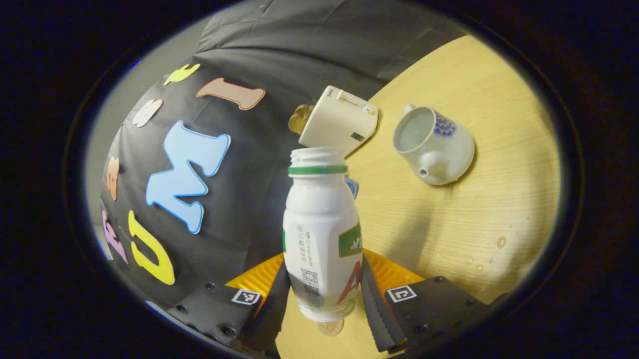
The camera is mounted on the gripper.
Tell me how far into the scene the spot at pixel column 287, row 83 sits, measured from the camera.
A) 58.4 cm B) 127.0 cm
A) 58.4 cm
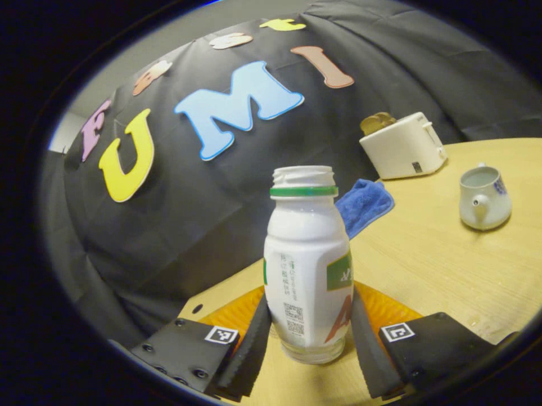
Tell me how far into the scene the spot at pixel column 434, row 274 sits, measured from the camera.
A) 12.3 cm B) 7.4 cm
A) 12.3 cm
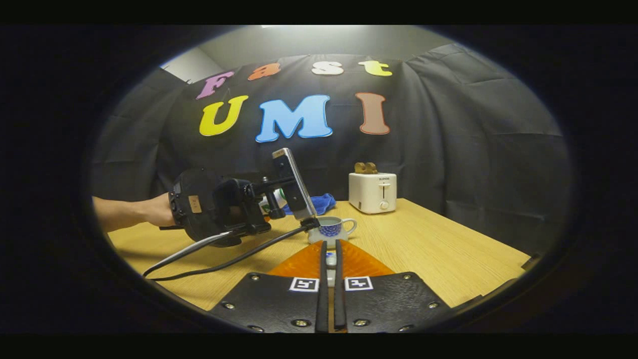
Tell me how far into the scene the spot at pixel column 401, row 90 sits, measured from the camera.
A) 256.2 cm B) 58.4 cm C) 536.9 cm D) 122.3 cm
B) 58.4 cm
